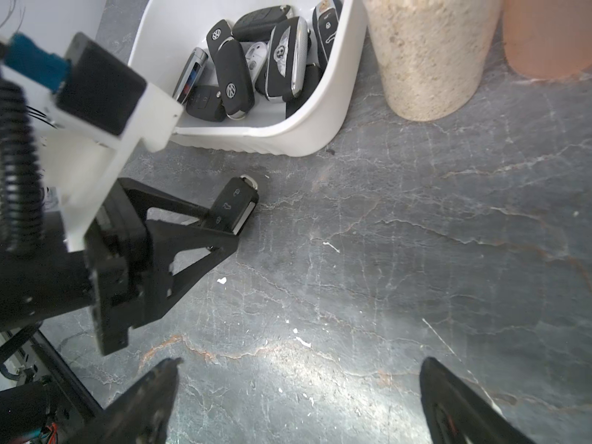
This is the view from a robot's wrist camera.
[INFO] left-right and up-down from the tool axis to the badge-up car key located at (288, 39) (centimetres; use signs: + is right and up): (-1, 12)
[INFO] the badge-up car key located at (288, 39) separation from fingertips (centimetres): 23
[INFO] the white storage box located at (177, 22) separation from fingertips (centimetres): 36
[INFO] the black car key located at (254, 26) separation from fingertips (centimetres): 28
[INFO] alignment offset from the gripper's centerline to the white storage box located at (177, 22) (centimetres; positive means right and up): (-14, 15)
